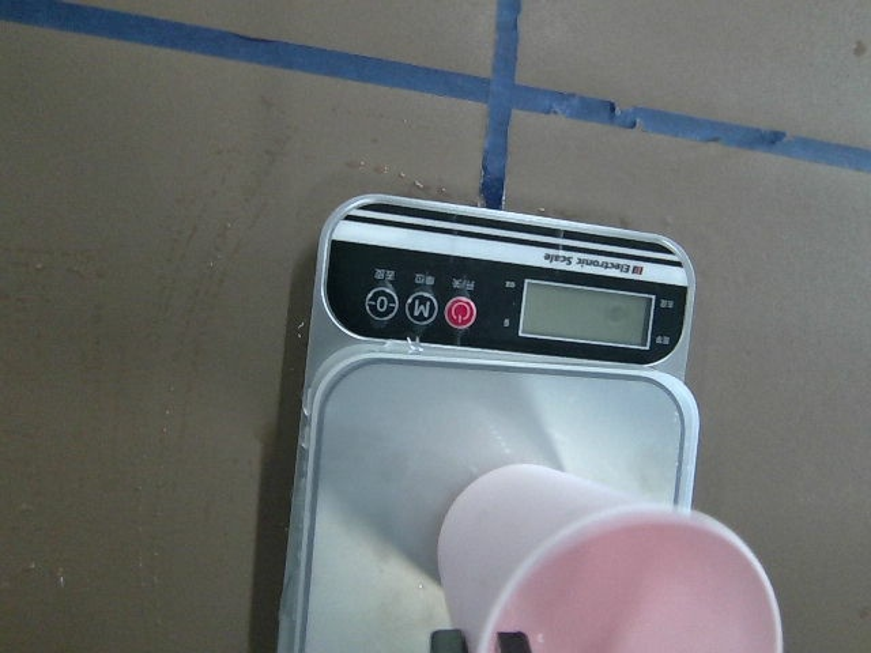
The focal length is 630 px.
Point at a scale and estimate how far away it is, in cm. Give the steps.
Position in the image: (485, 339)
Opposite edges: (303, 421), (694, 461)
Span in pixels = √((694 − 303)² + (461 − 421)²) = 393 px
Physical span ≈ 14.7 cm
Depth = focal length × physical span / span in pixels = 630 × 14.7 / 393 = 23.6 cm
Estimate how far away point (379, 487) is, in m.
0.216
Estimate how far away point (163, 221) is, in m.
0.226
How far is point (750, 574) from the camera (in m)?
0.196
